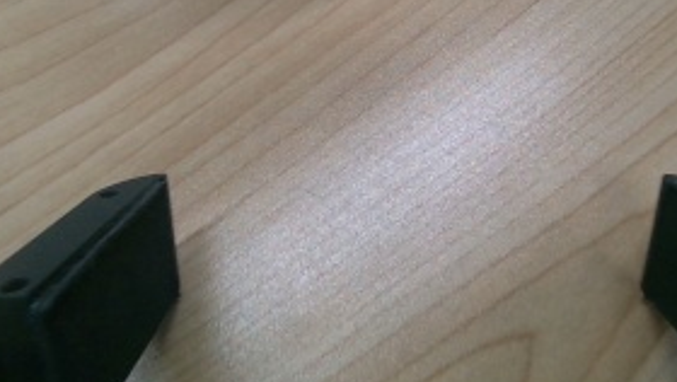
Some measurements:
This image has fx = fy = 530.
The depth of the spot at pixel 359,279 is 104 mm.
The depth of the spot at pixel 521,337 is 97 mm.
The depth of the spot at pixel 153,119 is 122 mm.
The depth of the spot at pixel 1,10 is 139 mm.
